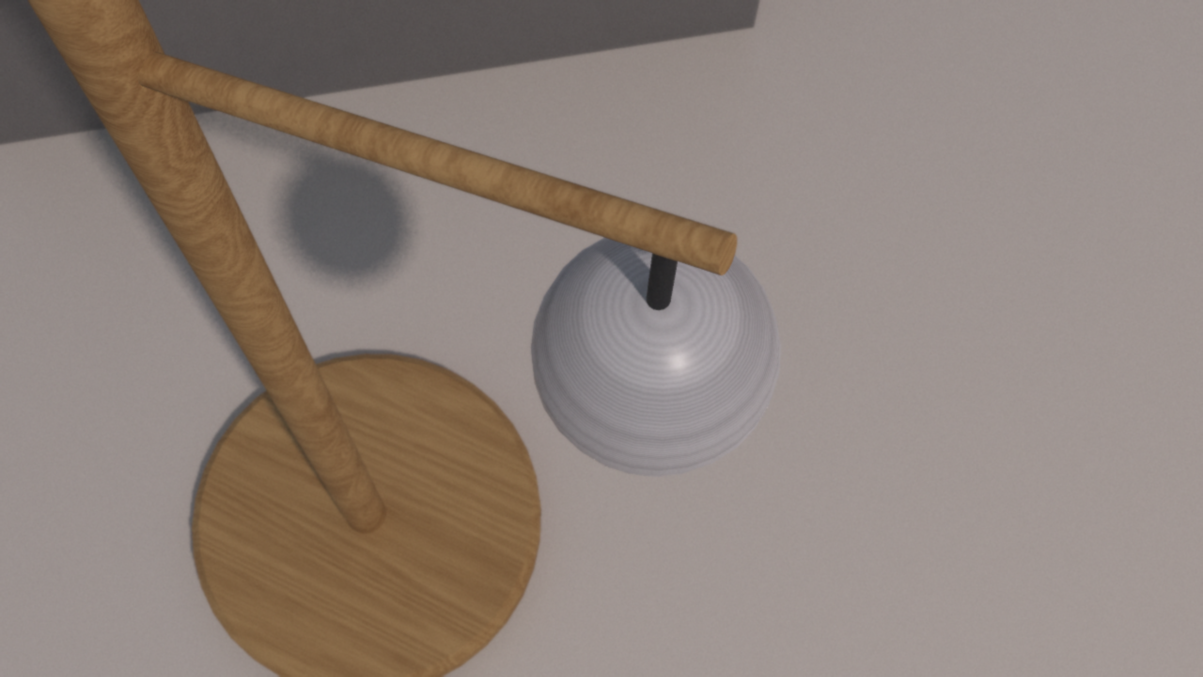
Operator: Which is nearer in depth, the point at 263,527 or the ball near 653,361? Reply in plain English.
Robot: The ball near 653,361.
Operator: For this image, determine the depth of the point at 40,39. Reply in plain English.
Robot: The depth is 47.9 centimeters.
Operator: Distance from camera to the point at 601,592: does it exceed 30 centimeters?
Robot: yes
